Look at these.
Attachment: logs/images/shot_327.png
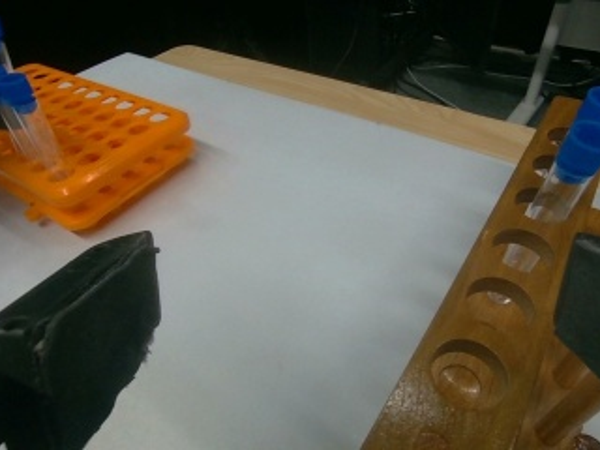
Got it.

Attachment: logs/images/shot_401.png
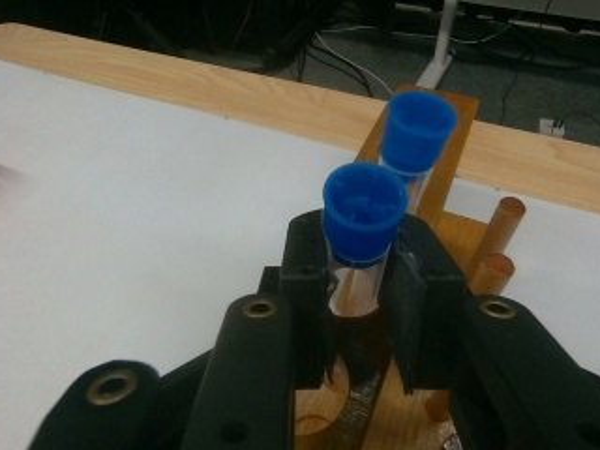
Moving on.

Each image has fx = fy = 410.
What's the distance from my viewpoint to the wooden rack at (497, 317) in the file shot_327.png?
Close to 14.1 centimeters.
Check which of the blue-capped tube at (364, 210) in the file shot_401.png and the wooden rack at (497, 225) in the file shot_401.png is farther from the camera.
I'd go with the wooden rack.
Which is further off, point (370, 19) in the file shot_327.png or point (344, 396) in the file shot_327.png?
Probably point (370, 19) in the file shot_327.png.
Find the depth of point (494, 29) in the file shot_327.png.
Depth: 140.6 centimeters.
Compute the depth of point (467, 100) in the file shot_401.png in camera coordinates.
16.8 centimeters from the camera.
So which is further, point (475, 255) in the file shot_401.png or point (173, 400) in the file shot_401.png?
That would be point (475, 255) in the file shot_401.png.
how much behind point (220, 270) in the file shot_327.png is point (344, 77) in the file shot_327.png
About 131.9 centimeters further away.
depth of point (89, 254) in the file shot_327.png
I'd say 7.5 centimeters.
